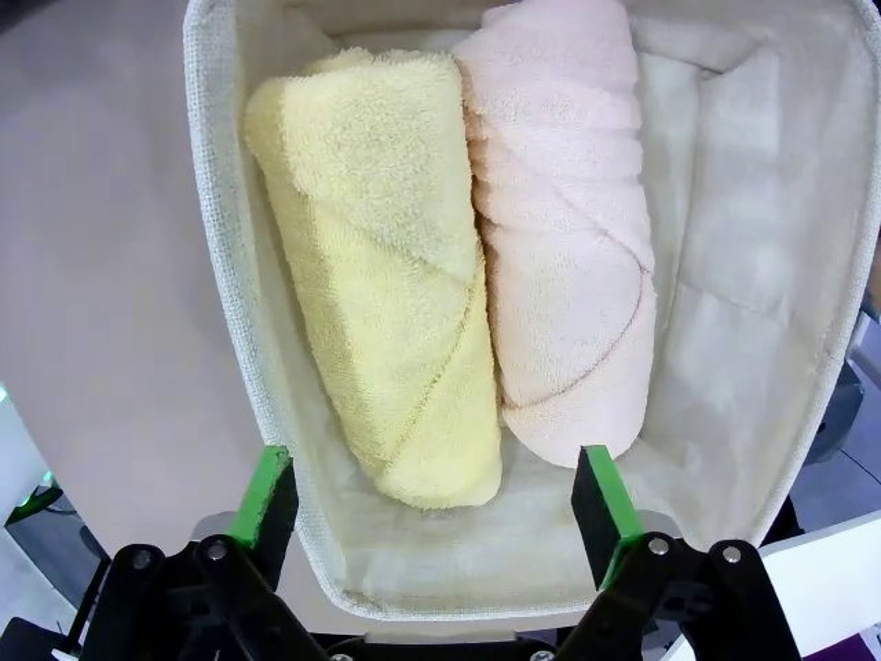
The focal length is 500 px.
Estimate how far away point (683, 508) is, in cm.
25.3
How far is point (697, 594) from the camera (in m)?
0.09
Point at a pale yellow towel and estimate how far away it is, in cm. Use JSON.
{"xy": [386, 289], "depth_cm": 17.8}
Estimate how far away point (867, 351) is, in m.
1.01
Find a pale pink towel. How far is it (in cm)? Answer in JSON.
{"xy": [566, 236], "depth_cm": 17.9}
